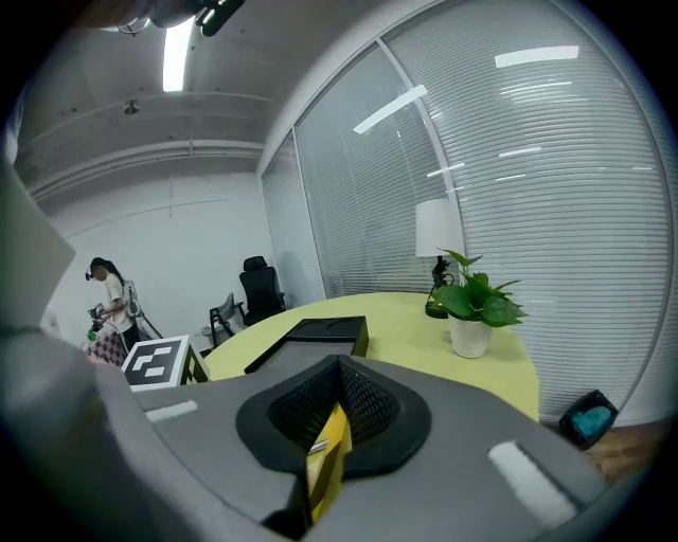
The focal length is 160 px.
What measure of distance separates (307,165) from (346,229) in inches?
28.99

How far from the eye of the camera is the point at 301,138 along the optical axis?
1.219 m

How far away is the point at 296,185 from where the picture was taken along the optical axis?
1.441 metres

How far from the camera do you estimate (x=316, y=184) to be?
1.218m

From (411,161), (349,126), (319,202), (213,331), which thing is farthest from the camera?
(213,331)

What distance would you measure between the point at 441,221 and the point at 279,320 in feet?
2.556

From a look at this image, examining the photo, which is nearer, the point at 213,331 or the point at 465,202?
the point at 465,202

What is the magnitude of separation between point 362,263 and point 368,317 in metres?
0.499

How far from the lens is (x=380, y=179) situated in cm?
81.3

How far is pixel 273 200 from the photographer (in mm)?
1894

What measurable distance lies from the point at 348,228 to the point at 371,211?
0.726ft

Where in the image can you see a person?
(111,301)

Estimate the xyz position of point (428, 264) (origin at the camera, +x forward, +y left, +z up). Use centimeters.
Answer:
(73.3, -44.3, 3.9)

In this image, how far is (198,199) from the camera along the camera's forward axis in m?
1.716

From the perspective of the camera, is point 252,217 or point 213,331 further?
point 252,217

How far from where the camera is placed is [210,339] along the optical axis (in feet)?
5.825

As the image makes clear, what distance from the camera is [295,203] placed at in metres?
1.520

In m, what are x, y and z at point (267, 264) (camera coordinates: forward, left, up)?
(2.292, 1.079, 0.118)
